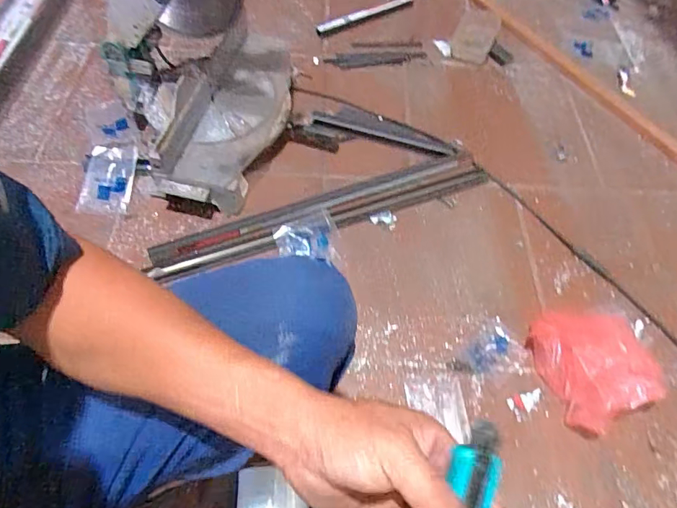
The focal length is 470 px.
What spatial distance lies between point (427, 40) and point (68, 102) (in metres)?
0.904

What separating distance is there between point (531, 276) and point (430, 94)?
51.4 cm

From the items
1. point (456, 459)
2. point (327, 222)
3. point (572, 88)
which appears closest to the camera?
point (456, 459)

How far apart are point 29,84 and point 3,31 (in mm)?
182

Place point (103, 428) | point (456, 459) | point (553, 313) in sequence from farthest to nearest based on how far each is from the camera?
point (553, 313), point (103, 428), point (456, 459)

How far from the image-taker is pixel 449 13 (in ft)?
4.193

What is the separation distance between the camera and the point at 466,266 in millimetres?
897

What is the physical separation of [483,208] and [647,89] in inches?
24.48

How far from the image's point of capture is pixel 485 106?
1154 millimetres

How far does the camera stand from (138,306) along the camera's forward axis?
0.330 metres

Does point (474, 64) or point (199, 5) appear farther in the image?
point (474, 64)

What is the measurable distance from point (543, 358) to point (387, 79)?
739 mm

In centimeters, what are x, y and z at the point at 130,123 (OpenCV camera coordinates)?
(-45.9, -28.7, 100.9)

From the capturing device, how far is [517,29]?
1.217 m

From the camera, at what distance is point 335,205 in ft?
3.057

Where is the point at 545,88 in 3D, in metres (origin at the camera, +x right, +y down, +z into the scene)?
(0.505, -0.407, 1.188)

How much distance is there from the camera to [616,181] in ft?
3.402

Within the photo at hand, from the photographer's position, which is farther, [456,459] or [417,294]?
[417,294]

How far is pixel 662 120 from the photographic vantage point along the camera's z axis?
1149 mm

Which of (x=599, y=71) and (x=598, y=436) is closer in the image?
(x=598, y=436)

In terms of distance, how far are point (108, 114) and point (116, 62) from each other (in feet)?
0.473

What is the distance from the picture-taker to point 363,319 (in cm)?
82.9

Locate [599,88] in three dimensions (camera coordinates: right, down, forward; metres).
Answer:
(0.649, -0.414, 1.216)
